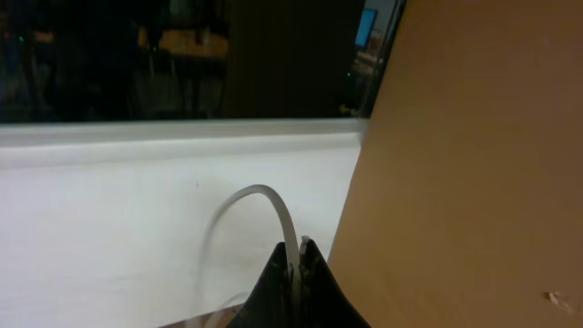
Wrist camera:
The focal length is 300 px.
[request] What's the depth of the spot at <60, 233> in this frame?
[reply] Roughly 0.363 m
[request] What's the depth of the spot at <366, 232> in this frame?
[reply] Roughly 0.516 m
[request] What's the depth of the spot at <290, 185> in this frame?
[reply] Roughly 0.489 m
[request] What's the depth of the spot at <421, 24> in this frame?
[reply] Roughly 0.365 m
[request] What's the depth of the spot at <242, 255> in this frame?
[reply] Roughly 0.523 m
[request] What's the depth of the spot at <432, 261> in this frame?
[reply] Roughly 0.392 m
